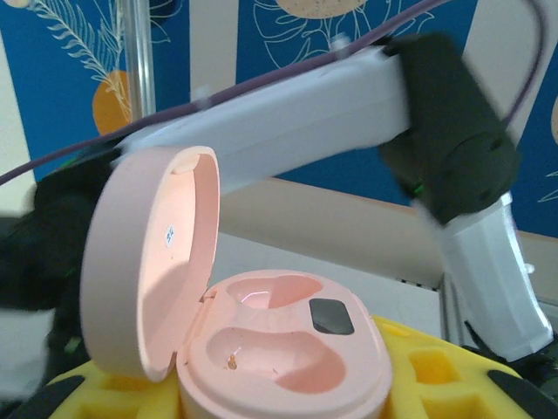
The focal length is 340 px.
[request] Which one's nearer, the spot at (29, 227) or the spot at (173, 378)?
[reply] the spot at (173, 378)
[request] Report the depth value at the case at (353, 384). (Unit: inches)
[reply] 2in
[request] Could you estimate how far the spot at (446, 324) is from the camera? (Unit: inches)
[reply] 22in
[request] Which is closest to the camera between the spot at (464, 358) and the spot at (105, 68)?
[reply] the spot at (464, 358)
